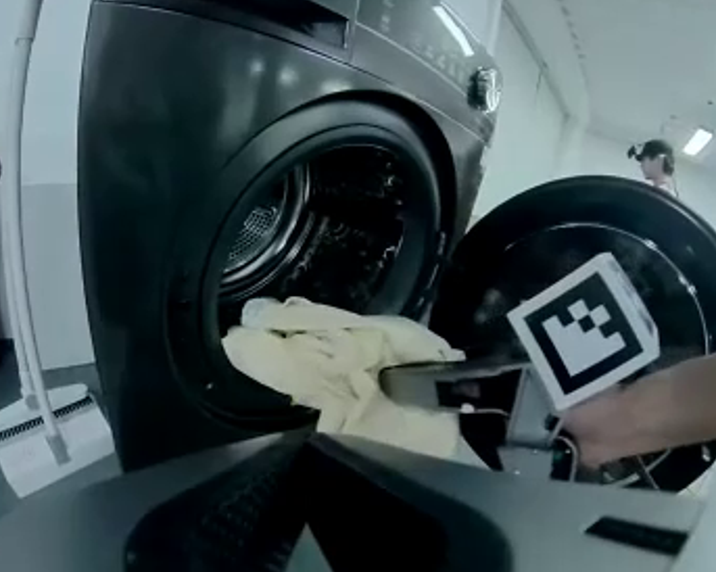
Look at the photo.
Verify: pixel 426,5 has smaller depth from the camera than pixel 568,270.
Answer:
yep
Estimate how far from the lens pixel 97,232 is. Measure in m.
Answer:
around 0.174 metres
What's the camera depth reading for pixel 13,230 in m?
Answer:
around 0.258 metres
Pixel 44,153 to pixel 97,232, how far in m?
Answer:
around 0.626 metres
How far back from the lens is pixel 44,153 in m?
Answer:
around 0.453 metres
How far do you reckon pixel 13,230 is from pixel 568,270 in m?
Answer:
around 0.727 metres
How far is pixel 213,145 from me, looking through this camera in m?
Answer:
around 0.204 metres
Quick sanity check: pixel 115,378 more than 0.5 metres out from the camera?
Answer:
nope
